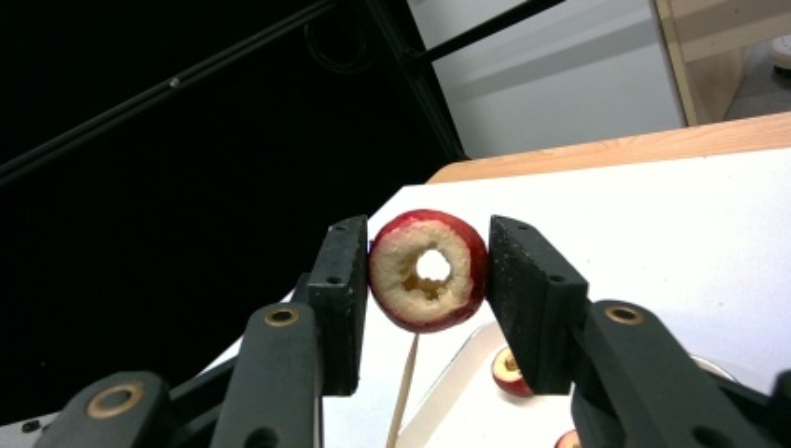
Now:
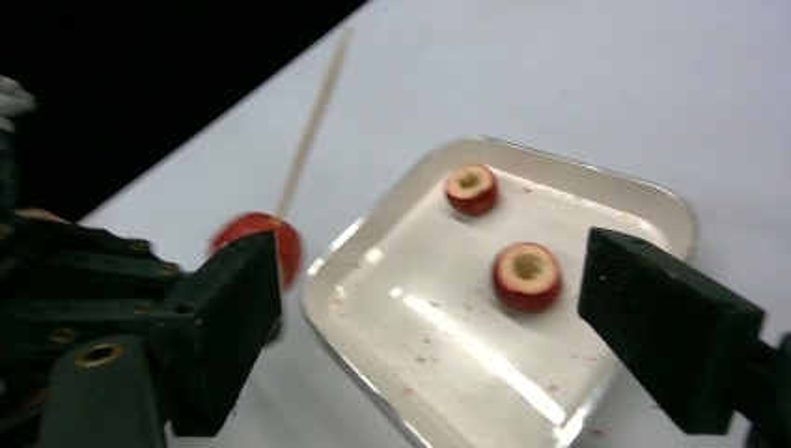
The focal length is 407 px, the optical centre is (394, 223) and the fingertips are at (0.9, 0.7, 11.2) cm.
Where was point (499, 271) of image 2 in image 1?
out of view
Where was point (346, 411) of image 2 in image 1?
out of view
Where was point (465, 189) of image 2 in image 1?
[509, 371]
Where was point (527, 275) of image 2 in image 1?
out of view
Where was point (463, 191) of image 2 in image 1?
[507, 373]
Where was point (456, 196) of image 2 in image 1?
[501, 379]
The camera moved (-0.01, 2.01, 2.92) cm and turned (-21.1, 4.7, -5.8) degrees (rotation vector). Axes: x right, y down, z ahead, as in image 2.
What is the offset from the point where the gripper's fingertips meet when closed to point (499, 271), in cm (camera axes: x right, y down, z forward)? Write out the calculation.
Same point in image 1: out of view, so can't triangulate
Estimated depth ≈ 17.8 cm
Right of the camera = (x - centre x) × depth / focal length = (499 - 394) × 17.8 / 407 = 4.6 cm
Down from the camera = (y - centre y) × depth / focal length = (271 - 223) × 17.8 / 407 = 2.1 cm
Offset = (right, down, depth) - fingertips = (4.6, 2.1, 17.8) - (0.9, 0.7, 11.2) = (3.7, 1.4, 6.6) cm
Is that point where the fingertips would close? no
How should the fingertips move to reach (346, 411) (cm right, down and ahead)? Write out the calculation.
Same point in image 1: out of view, so can't triangulate
Estimated depth ≈ 18.8 cm
Right of the camera = (x - centre x) × depth / focal length = (346 - 394) × 18.8 / 407 = -2.2 cm
Down from the camera = (y - centre y) × depth / focal length = (411 - 223) × 18.8 / 407 = 8.7 cm
Offset = (right, down, depth) - fingertips = (-2.2, 8.7, 18.8) - (0.9, 0.7, 11.2) = (-3.1, 8.0, 7.6) cm
Is that point where the fingertips would close? no
